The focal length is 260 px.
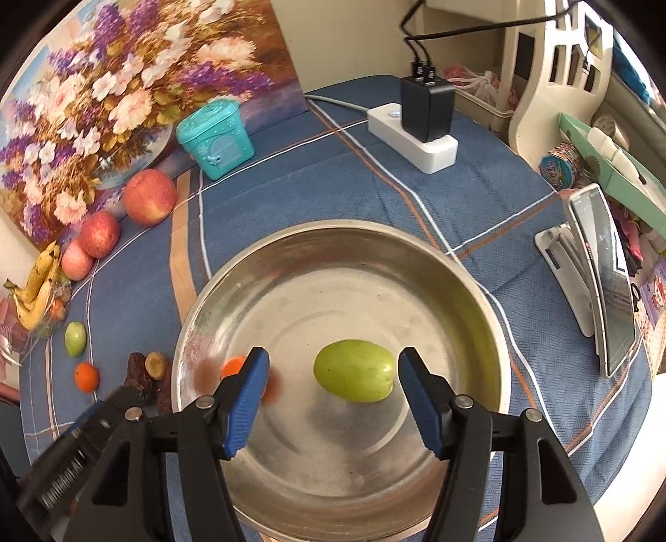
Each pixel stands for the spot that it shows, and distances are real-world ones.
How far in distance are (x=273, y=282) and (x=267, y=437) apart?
12.4 cm

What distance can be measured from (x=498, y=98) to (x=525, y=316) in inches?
13.92

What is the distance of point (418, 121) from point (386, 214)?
10.7cm

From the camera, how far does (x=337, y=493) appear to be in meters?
0.14

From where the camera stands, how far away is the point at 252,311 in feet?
0.67

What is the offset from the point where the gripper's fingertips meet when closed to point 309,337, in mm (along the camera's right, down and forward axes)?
(-19, 2, 63)

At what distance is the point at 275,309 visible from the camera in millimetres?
204

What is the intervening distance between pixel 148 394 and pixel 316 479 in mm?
163

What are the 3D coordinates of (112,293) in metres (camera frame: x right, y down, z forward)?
(-0.297, 0.009, 0.250)

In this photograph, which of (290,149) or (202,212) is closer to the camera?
(202,212)

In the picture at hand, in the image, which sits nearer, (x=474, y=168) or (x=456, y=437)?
(x=456, y=437)

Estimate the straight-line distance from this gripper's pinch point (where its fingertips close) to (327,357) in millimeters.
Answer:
22

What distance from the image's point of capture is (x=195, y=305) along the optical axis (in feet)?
0.60

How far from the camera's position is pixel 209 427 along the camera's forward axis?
0.06 metres

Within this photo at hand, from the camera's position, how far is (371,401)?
142mm

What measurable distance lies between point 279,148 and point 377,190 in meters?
0.16

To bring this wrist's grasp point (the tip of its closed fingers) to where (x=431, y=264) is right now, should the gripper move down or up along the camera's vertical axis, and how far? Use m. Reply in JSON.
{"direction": "up", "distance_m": 0.052}

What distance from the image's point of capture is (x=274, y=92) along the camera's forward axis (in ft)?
0.96

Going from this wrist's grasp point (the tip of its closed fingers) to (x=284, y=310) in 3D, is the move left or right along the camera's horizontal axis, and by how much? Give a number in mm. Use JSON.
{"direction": "left", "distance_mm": 39}

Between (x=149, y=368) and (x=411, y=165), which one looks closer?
(x=149, y=368)

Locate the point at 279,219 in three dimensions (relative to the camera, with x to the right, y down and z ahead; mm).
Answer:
(-50, -63, 232)

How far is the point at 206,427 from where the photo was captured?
0.06 m

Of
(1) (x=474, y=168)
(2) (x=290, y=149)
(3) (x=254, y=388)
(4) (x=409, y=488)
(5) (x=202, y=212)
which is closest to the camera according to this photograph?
(3) (x=254, y=388)

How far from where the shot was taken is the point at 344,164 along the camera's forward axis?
25.9 centimetres

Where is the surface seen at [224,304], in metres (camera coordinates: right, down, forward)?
(-0.086, 0.014, 0.193)

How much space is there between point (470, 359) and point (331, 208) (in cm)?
17.1

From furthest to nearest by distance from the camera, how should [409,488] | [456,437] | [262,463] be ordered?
1. [262,463]
2. [409,488]
3. [456,437]
